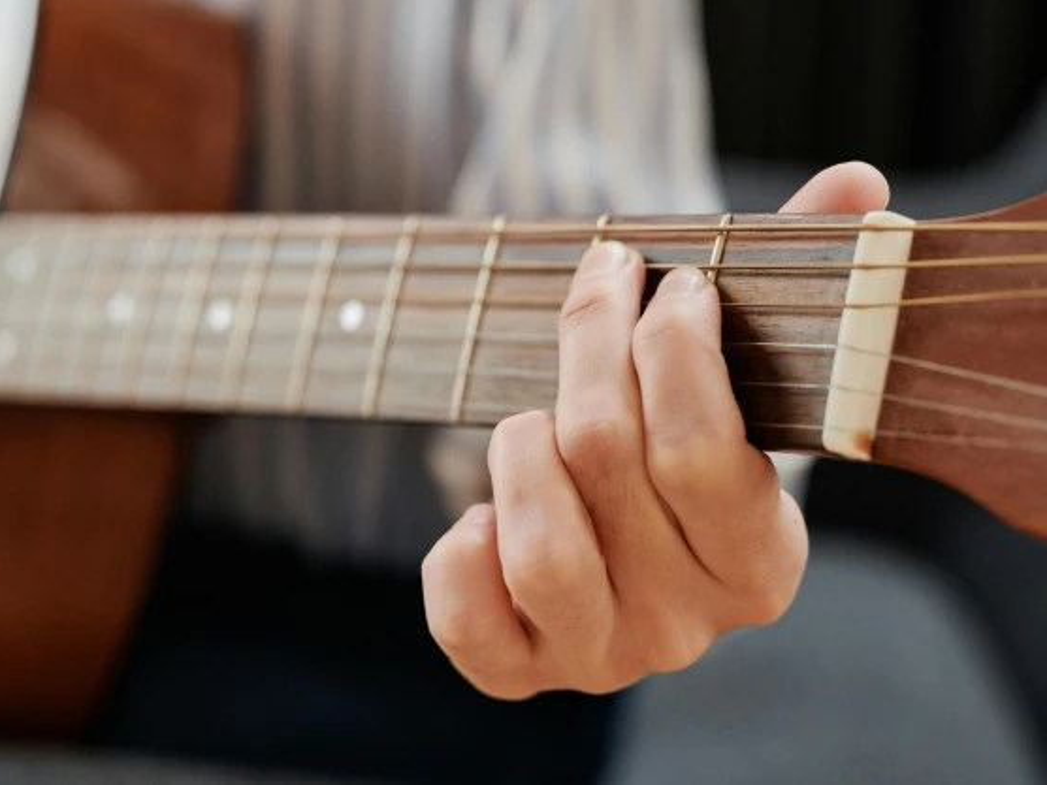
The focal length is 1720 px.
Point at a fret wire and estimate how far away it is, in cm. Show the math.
Pixel: (388, 317)
Endpoints: (364, 415), (411, 215)
Apparent size = √((411 − 364)² + (415 − 215)²) = 205 px
Physical size ≈ 5.2 cm
Depth = focal length × physical size / apparent size = 1720 × 5.2 / 205 = 43.6 cm
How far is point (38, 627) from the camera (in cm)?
60.4
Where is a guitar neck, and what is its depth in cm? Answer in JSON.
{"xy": [304, 315], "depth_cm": 45.3}
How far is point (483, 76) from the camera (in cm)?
63.0
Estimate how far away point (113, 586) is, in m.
0.62
